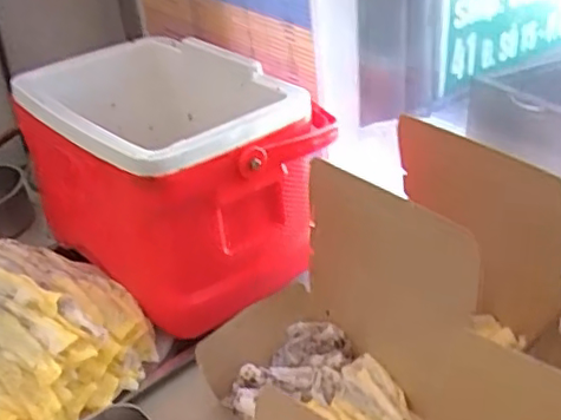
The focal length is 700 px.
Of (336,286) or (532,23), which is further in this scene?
(532,23)

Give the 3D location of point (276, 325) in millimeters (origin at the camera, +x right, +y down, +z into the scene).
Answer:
(-3, 116, 707)

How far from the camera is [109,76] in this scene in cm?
82.9

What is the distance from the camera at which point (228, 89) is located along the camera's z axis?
779 mm

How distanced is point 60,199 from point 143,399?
0.235m

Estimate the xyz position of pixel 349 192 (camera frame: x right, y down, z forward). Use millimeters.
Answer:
(60, -15, 610)

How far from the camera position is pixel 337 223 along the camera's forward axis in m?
0.644

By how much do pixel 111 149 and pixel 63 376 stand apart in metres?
0.203

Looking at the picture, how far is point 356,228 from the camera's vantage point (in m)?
0.625

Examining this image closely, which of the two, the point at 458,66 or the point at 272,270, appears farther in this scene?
the point at 458,66

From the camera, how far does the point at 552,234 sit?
60.0cm

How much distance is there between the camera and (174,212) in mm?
637

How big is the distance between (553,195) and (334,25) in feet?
2.043

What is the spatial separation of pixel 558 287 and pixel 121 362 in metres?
0.413

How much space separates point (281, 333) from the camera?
0.709 m

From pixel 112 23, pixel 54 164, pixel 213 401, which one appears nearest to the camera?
pixel 213 401

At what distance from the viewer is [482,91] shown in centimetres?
166.7

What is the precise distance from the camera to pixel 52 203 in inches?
31.09

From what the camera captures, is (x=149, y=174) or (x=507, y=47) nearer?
(x=149, y=174)

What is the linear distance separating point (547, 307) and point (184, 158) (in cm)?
36.4

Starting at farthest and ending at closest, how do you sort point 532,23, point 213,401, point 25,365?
point 532,23 → point 213,401 → point 25,365

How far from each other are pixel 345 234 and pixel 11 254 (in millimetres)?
342

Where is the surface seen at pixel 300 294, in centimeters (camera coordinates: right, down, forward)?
(2.0, 8.5, 71.1)
